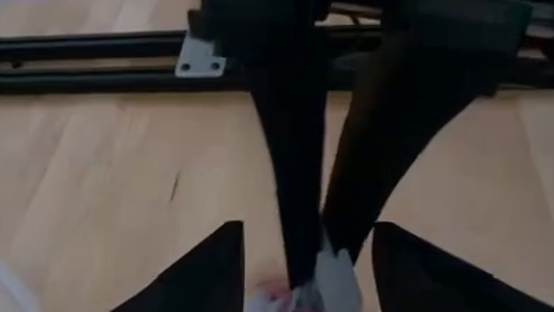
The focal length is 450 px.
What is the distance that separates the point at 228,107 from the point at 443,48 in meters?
0.346

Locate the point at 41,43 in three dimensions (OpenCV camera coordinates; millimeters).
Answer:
(-267, -128, 499)

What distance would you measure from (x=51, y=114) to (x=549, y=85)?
48.3cm

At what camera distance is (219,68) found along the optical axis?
0.435 m

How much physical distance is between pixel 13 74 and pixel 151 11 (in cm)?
17.0

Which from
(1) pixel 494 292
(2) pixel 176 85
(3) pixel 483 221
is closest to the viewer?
(1) pixel 494 292

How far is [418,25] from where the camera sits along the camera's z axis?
0.099 metres

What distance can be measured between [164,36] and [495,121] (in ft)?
1.117

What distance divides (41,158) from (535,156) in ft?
1.451

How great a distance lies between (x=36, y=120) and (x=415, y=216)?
38.0 cm

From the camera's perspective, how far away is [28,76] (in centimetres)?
47.0

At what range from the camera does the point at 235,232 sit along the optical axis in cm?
9.6

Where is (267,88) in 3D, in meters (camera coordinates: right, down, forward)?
(-0.002, -0.016, 0.108)

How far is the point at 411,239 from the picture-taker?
94 mm

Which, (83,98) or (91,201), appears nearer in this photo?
(91,201)

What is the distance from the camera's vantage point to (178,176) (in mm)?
394

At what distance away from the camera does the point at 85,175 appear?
40.4 centimetres

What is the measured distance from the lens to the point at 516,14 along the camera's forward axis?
3.94 inches

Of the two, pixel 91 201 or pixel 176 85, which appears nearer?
pixel 91 201

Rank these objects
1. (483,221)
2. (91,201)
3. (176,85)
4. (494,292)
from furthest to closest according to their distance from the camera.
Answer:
1. (176,85)
2. (91,201)
3. (483,221)
4. (494,292)

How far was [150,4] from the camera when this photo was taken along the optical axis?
543mm

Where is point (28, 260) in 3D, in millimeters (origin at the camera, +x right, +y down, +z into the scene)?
(-205, 86, 359)

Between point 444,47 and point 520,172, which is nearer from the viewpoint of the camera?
point 444,47
